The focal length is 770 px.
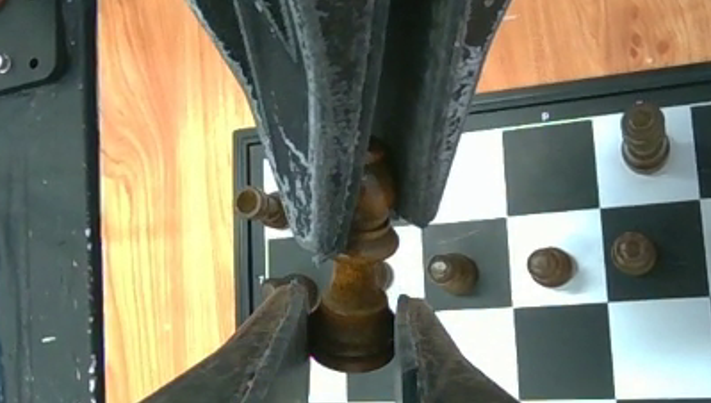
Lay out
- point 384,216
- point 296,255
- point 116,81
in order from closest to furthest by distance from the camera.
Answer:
1. point 384,216
2. point 296,255
3. point 116,81

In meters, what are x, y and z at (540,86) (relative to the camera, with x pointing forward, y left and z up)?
(0.302, -0.074, 0.045)

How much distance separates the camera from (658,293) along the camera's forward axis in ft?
0.902

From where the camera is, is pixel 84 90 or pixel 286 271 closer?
pixel 286 271

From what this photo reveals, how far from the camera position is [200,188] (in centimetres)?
38.1

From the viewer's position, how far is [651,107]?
242 mm

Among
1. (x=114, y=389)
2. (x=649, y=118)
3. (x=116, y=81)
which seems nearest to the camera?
(x=649, y=118)

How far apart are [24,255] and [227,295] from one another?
0.421 feet

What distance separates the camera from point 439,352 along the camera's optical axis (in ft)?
0.351

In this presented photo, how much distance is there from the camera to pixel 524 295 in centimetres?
29.3

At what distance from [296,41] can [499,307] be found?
0.214 metres

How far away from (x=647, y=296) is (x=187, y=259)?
0.215 meters

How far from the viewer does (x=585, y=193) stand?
11.42 inches

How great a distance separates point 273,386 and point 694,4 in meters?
0.273

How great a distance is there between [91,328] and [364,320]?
0.295 m

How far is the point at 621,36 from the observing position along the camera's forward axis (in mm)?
314

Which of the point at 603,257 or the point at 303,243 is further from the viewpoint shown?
the point at 603,257

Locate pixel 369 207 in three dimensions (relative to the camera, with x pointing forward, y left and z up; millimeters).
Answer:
(124, -2, -1)

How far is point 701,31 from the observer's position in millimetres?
302

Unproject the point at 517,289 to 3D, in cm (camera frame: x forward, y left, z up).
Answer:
(29.5, -6.3, -3.4)

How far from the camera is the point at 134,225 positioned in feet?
1.288

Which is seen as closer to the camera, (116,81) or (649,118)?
(649,118)

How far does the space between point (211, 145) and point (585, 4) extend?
0.187 meters
